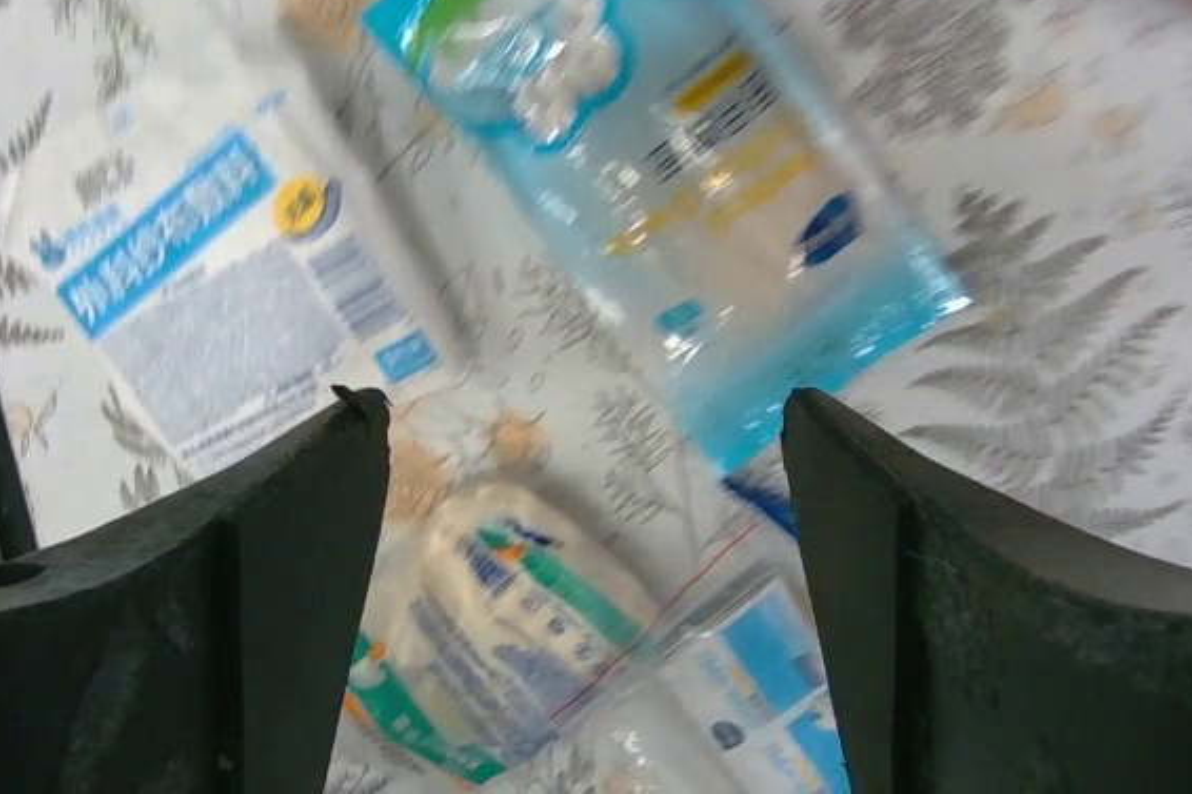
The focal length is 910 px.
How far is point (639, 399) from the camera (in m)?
0.289
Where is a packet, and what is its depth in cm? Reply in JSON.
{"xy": [571, 30], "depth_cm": 24.7}
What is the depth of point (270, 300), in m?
0.250
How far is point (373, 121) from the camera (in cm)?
26.2
